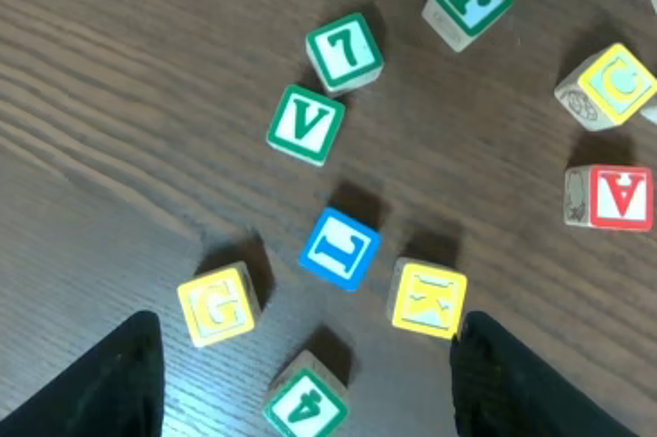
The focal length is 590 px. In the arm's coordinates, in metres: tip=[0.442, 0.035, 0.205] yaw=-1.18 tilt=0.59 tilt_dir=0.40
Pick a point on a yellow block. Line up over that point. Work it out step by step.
Yellow block: pixel (216, 297)
Going straight down, the gripper lands at: (303, 262)
Error right in the image ≈ -0.040 m
Error up in the image ≈ -0.017 m
Image right, in the arm's axes = (cos(yaw), sin(yaw)) = (cos(-1.18), sin(-1.18)) = (0.381, -0.925)
Image up, in the arm's axes = (-sin(yaw), cos(yaw)) = (0.925, 0.381)
Move = error right · image right + error up · image up = -0.040 · (0.381, -0.925) + (-0.017) · (0.925, 0.381) = (-0.031, 0.031) m
New position = tip + move = (0.442, 0.035) + (-0.031, 0.031) = (0.411, 0.066) m
Distance to move = √((-0.031)² + 0.031²) = 0.044 m
Already lined up (within 0.02 m)? 0.044 ≥ 0.02, so no
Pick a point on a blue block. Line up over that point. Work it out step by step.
Blue block: pixel (344, 243)
Going straight down, the gripper lands at: (303, 262)
Error right in the image ≈ 0.020 m
Error up in the image ≈ 0.008 m
Image right, in the arm's axes = (cos(yaw), sin(yaw)) = (cos(-1.18), sin(-1.18)) = (0.381, -0.925)
Image up, in the arm's axes = (-sin(yaw), cos(yaw)) = (0.925, 0.381)
Move = error right · image right + error up · image up = 0.020 · (0.381, -0.925) + 0.008 · (0.925, 0.381) = (0.015, -0.015) m
New position = tip + move = (0.442, 0.035) + (0.015, -0.015) = (0.457, 0.020) m
Distance to move = √(0.015² + (-0.015)²) = 0.021 m
Already lined up (within 0.02 m)? 0.021 ≥ 0.02, so no
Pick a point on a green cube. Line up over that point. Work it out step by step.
Green cube: pixel (344, 54)
Going straight down, the gripper lands at: (303, 262)
Error right in the image ≈ 0.019 m
Error up in the image ≈ 0.098 m
Image right, in the arm's axes = (cos(yaw), sin(yaw)) = (cos(-1.18), sin(-1.18)) = (0.381, -0.925)
Image up, in the arm's axes = (-sin(yaw), cos(yaw)) = (0.925, 0.381)
Move = error right · image right + error up · image up = 0.019 · (0.381, -0.925) + 0.098 · (0.925, 0.381) = (0.098, 0.020) m
New position = tip + move = (0.442, 0.035) + (0.098, 0.020) = (0.540, 0.055) m
Distance to move = √(0.098² + 0.020²) = 0.100 m
Already lined up (within 0.02 m)? 0.100 ≥ 0.02, so no
